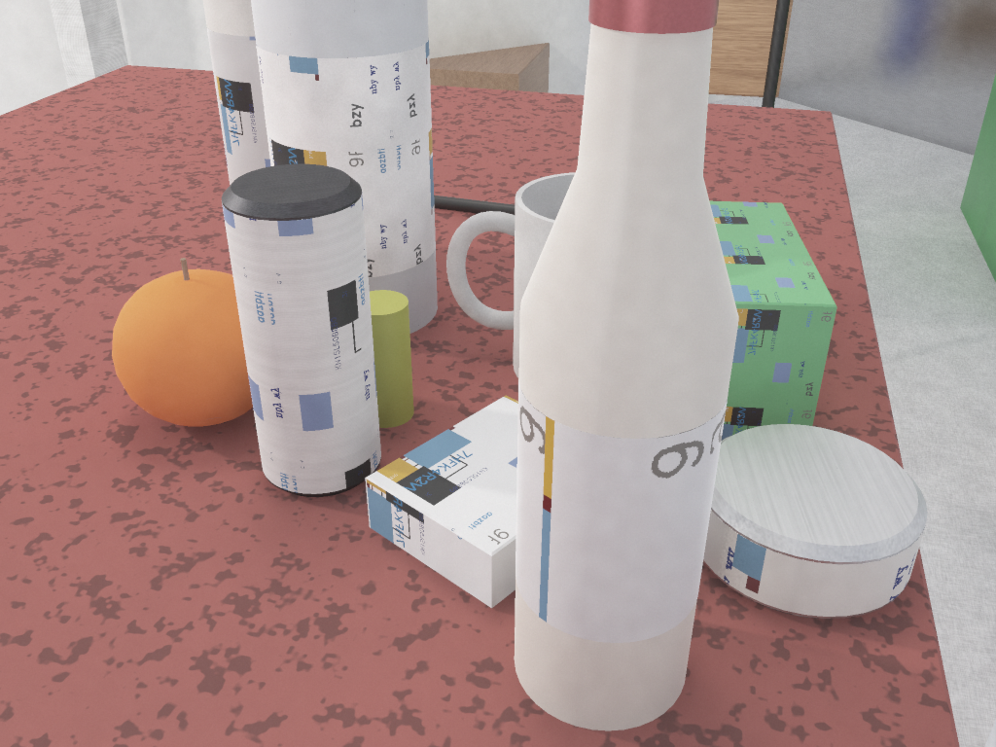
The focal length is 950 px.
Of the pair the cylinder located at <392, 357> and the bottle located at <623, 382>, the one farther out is the cylinder.
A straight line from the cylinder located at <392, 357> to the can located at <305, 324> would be 80 mm long.
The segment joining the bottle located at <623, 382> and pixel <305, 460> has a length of 195 mm.
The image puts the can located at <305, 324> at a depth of 364 mm.
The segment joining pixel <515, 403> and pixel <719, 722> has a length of 167 mm.
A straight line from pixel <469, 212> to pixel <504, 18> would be 3055 mm long.
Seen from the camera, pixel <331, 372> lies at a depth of 378 mm.
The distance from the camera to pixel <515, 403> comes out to 427 mm.
